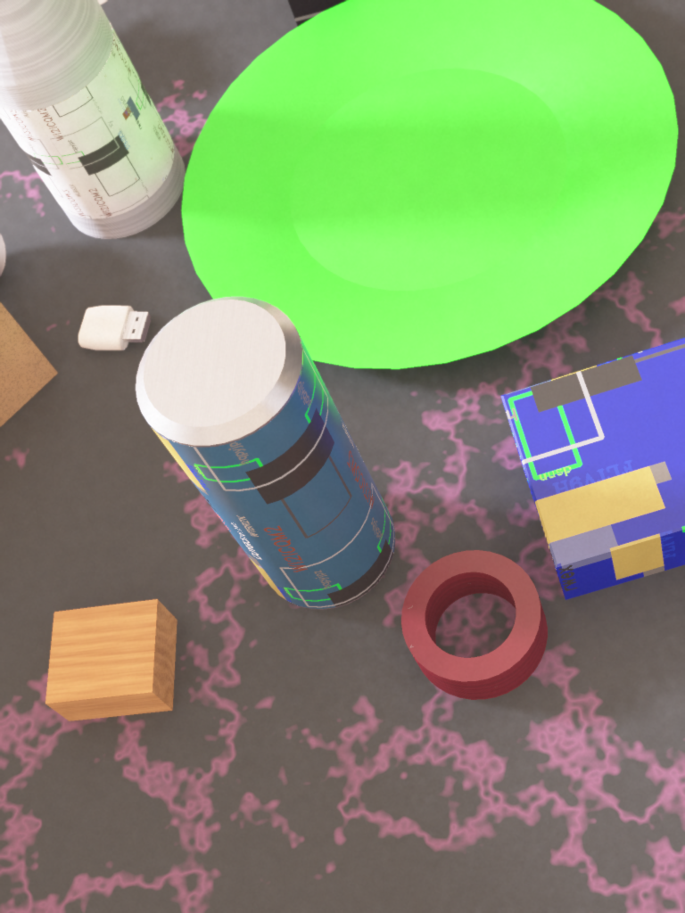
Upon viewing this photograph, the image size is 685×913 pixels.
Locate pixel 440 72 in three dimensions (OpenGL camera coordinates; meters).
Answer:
(0.045, 0.175, -0.618)

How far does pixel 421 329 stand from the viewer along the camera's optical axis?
1.776ft

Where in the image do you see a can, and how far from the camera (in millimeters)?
(268,449), 405 millimeters

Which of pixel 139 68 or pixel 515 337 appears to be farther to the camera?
pixel 139 68

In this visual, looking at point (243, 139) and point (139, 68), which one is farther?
point (139, 68)

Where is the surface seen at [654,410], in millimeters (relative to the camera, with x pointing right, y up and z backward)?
(110, 16, -478)

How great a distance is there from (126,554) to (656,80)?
0.965ft

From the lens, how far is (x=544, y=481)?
47.5cm

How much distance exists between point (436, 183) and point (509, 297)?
0.08 m

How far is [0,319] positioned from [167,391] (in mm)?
177

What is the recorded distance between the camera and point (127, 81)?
57.3 centimetres

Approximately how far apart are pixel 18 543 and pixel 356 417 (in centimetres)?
14.8

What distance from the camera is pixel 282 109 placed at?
623 mm

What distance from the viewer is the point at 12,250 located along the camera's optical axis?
0.64 meters

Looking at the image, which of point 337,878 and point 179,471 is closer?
point 337,878

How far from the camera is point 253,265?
1.905 ft

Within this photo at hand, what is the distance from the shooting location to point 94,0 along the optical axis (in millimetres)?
553

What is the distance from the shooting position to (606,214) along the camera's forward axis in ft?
1.79
